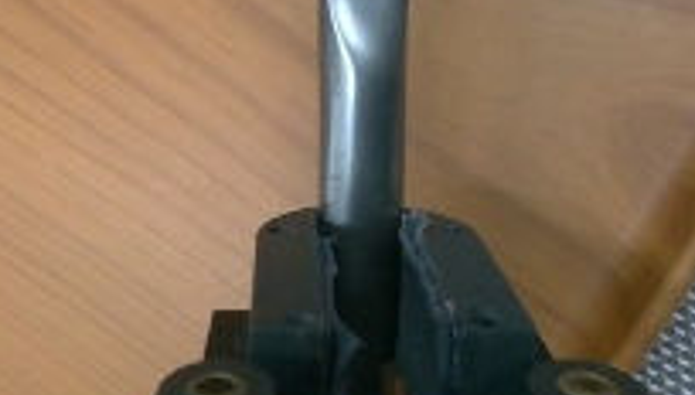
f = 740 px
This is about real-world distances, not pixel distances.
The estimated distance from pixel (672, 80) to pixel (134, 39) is 0.097 metres.
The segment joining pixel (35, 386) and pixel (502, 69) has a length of 0.111 metres.
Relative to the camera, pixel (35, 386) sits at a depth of 0.148 metres.
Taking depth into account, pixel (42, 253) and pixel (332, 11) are 0.095 metres apart.
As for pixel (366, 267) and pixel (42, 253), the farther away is pixel (42, 253).
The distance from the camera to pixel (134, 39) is 0.146 metres.
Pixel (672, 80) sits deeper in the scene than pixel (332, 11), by 0.028 metres.
